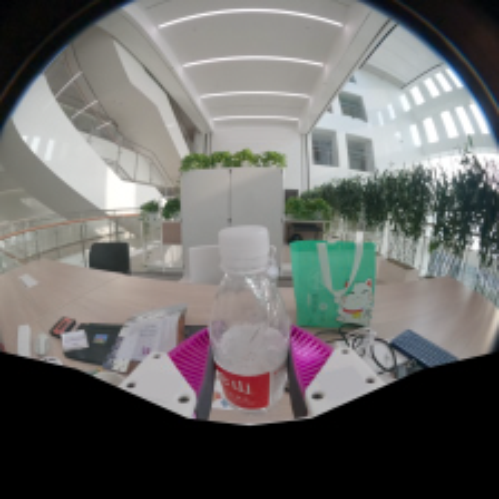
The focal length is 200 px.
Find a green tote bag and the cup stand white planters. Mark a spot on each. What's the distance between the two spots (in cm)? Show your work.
Green tote bag: at (335, 284), depth ≈ 47.8 cm
Cup stand white planters: at (235, 201), depth ≈ 270.6 cm
Gap across the image ≈ 88.1 cm
Depth gap = 270.6 - 47.8 = 222.8 cm
Total distance = √(gap across the image² + depth gap²) = √(88.1² + 222.8²) = 239.6 cm
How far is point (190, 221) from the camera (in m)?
2.779
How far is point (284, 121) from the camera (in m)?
6.742
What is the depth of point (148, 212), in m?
2.865
